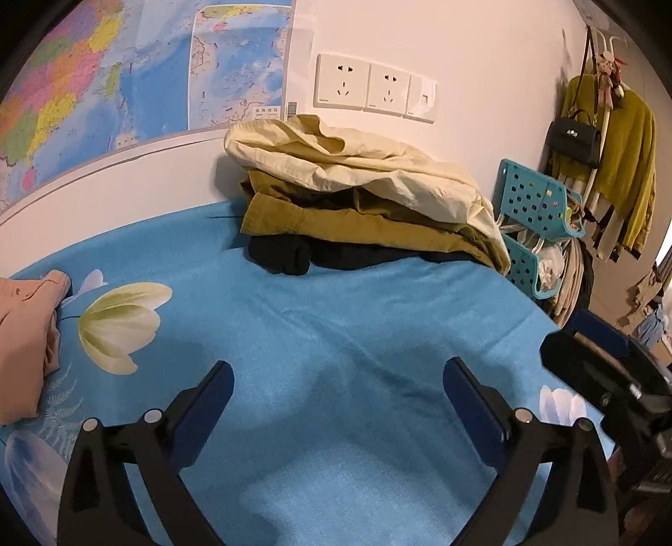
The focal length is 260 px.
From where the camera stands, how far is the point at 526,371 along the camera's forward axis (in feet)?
0.68

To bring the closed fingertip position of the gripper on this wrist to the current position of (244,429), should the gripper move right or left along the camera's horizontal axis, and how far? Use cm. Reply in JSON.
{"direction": "left", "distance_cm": 6.5}

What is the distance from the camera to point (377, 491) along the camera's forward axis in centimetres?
13.1

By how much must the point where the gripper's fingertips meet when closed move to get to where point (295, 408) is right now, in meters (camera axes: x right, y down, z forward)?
(-0.030, 0.052, 0.045)

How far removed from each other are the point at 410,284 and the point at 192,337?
244 mm

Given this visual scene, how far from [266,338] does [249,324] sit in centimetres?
2.4

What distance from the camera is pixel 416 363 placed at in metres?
0.21

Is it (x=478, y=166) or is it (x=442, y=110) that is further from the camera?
(x=478, y=166)

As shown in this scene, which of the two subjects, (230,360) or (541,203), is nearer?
(230,360)

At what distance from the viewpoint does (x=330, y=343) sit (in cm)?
22.4

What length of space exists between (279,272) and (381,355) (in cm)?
14.8

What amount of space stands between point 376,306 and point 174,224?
0.30m

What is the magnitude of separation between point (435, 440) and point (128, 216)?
17.63 inches

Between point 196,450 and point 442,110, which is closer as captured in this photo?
point 196,450

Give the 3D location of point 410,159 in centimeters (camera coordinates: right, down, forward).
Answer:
(12.2, -21.6, 37.3)

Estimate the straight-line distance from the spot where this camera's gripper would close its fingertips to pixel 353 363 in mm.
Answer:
86

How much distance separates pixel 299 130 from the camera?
0.971ft

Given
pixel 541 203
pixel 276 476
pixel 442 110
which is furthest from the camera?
pixel 541 203

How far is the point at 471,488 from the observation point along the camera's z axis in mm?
127

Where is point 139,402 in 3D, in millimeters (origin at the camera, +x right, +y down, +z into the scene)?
(-160, 92, 150)

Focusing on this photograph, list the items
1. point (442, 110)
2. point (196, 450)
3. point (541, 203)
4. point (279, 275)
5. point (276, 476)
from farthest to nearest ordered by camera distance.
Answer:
point (541, 203) → point (442, 110) → point (279, 275) → point (276, 476) → point (196, 450)

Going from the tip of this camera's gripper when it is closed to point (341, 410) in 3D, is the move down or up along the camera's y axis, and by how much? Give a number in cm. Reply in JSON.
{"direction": "down", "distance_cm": 5.4}

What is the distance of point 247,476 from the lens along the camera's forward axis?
0.427ft

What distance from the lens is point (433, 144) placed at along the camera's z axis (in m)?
0.44

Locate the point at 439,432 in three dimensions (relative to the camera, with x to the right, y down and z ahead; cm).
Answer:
(7.9, 10.9, 16.6)

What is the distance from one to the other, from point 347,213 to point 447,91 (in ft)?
1.27

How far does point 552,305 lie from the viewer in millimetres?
644
